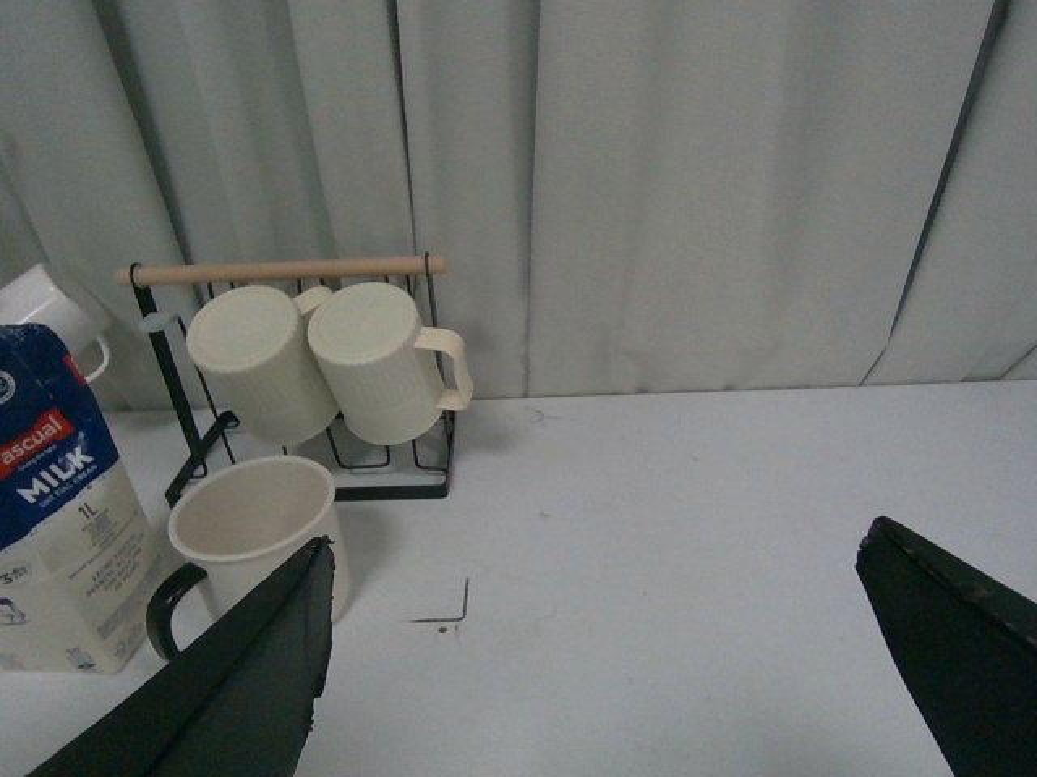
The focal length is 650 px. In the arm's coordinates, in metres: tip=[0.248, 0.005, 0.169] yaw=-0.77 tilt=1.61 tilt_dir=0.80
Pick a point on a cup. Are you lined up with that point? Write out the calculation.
Cup: pixel (251, 528)
Going straight down, the gripper lands: below the image
Error right in the image ≈ -0.195 m
Error up in the image ≈ 0.260 m
Image right, in the arm's axes = (cos(yaw), sin(yaw)) = (cos(-0.77), sin(-0.77)) = (0.718, -0.696)
Image up, in the arm's axes = (-sin(yaw), cos(yaw)) = (0.696, 0.718)
Move = error right · image right + error up · image up = -0.195 · (0.718, -0.696) + 0.260 · (0.696, 0.718) = (0.041, 0.322) m
Target = tip + move = (0.248, 0.005) + (0.041, 0.322) = (0.289, 0.327) m
Length of the move = √(0.041² + 0.322²) = 0.325 m
Lined up (within 0.02 m)? 0.325 ≥ 0.02, so no
